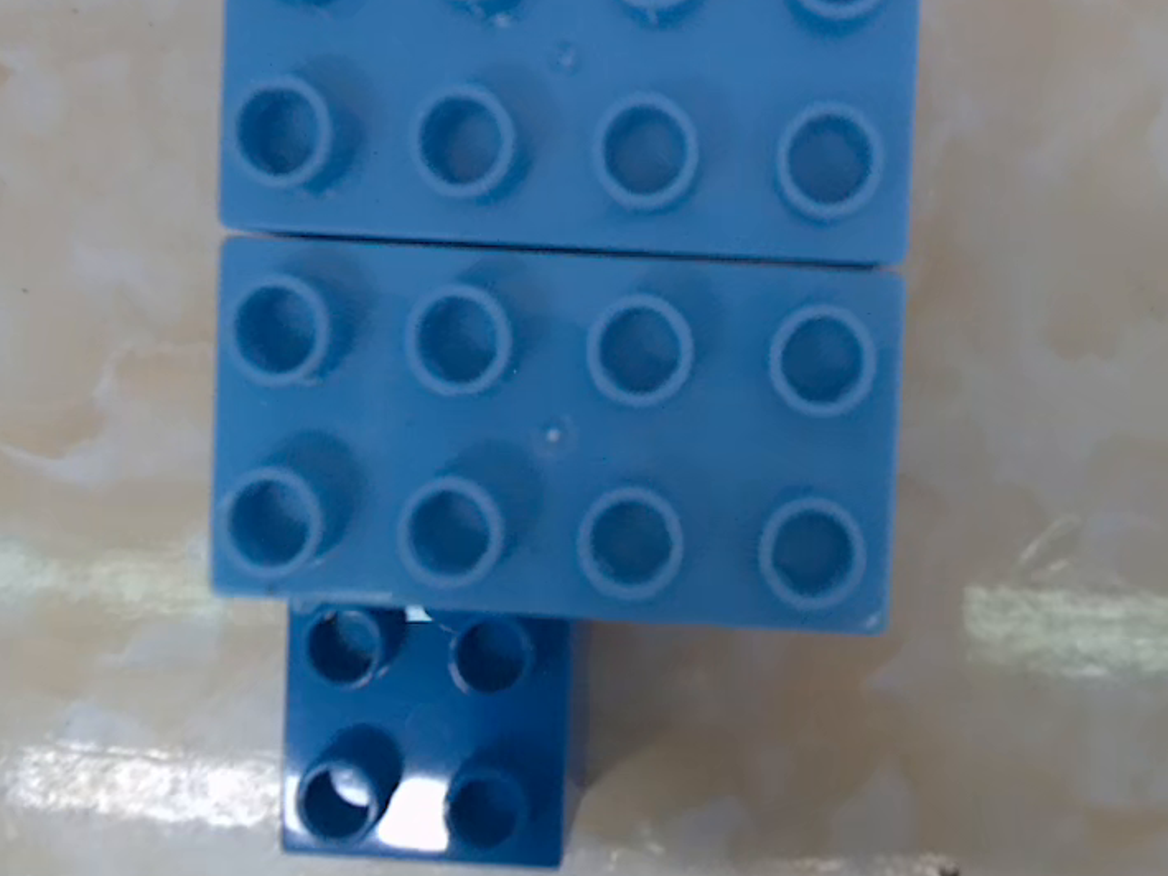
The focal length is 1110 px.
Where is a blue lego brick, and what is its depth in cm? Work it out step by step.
Position in the image: (536, 60)
Endpoints: (224, 45), (915, 79)
Size in pixels = sqrt((915 - 224)^2 + (79 - 45)^2) = 692 px
Actual size ≈ 6.2 cm
Depth = focal length * actual size / size in pixels = 1110 * 6.2 / 692 = 9.9 cm
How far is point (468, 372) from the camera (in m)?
0.101
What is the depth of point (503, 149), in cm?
9.7
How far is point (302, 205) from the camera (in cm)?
10.1
